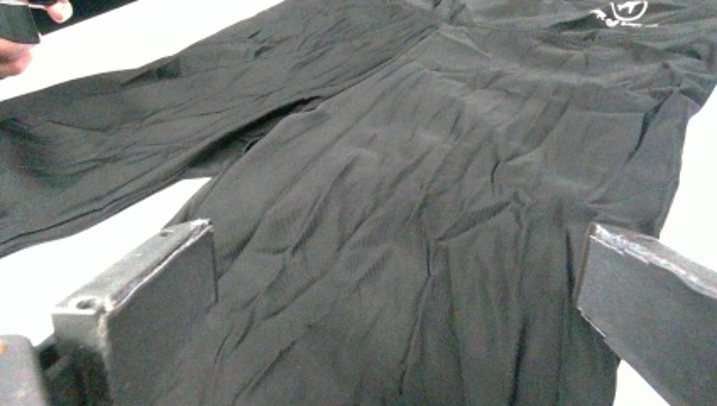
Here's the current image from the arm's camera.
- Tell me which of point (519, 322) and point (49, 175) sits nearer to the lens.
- Point (519, 322)
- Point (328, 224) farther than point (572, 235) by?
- 1 in
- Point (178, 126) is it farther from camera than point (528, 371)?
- Yes
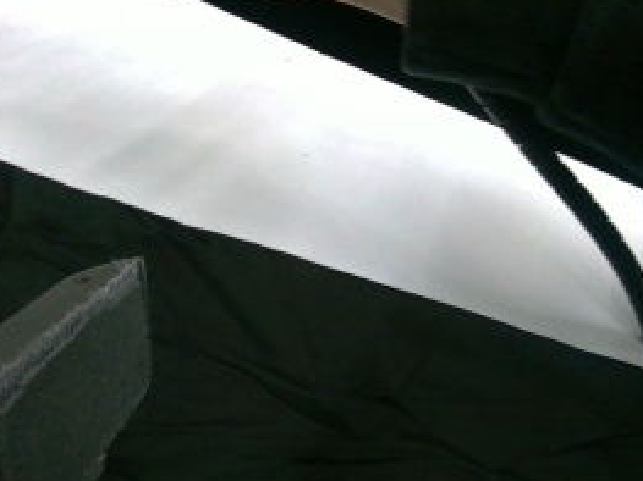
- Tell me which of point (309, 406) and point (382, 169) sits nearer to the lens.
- Point (309, 406)
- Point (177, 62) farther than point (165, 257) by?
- 4 in
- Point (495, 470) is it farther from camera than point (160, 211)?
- No
